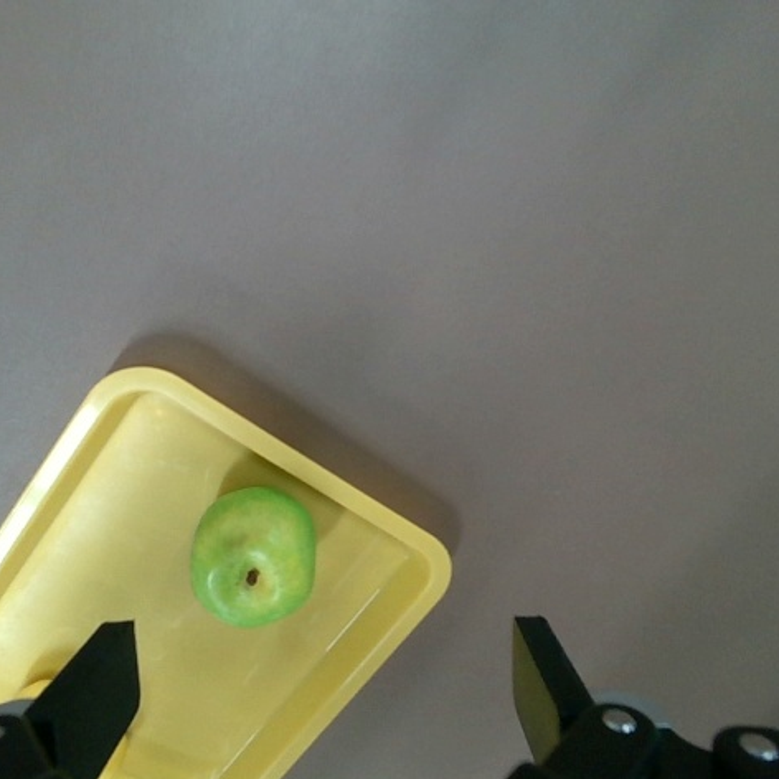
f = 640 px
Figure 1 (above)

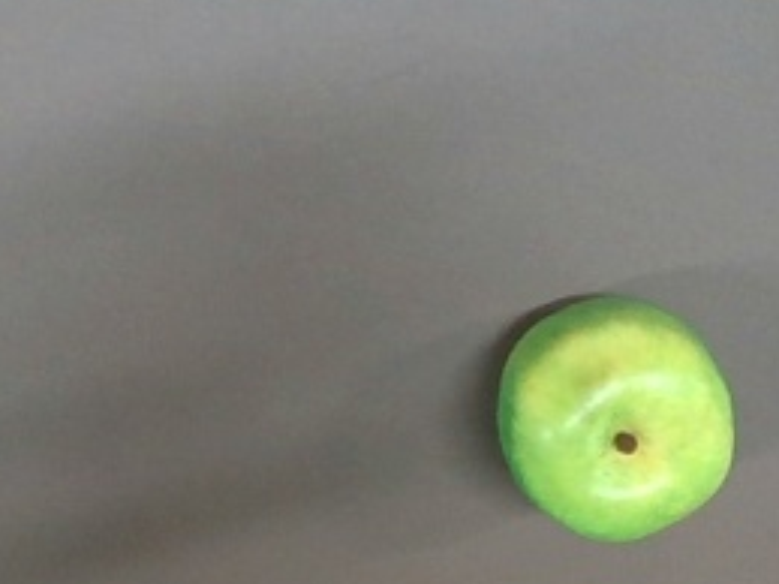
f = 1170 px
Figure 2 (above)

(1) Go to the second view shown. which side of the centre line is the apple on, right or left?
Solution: Right
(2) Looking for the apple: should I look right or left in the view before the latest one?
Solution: Left
